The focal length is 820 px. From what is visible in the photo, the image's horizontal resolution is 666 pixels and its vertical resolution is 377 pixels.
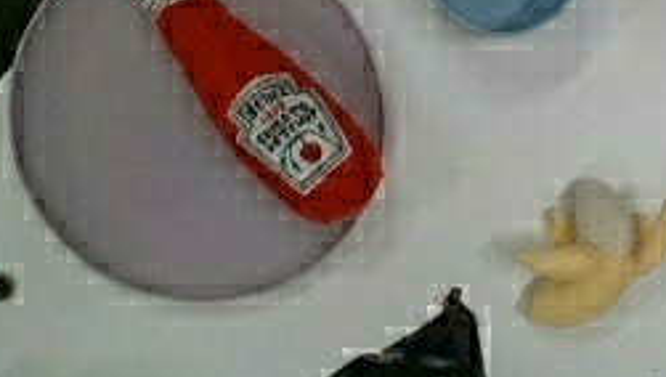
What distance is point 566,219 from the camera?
1.857 feet

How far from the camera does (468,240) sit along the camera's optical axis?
0.579 m

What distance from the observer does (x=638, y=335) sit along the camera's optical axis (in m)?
0.569

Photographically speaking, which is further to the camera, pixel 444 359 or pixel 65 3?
pixel 65 3

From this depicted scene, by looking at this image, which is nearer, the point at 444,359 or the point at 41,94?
the point at 444,359

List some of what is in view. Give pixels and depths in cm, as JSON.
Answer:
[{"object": "table", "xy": [651, 94], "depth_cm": 56.5}, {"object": "plate", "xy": [107, 213], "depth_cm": 59.2}, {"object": "ketchup bottle", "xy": [253, 120], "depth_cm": 53.1}, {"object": "banana", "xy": [593, 258], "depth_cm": 55.0}]

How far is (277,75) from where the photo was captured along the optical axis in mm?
532

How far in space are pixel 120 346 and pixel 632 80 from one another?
410mm

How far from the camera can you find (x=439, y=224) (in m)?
0.581

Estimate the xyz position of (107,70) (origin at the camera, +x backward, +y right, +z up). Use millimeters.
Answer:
(-586, -153, 81)

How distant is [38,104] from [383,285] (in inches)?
10.43

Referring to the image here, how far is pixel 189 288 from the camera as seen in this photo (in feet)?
1.918

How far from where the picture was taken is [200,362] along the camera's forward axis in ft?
1.960

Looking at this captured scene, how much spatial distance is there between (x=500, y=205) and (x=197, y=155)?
21.6cm

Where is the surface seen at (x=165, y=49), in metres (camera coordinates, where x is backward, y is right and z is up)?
(-0.584, -0.114, 0.096)

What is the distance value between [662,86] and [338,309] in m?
0.281

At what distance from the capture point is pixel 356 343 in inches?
23.13
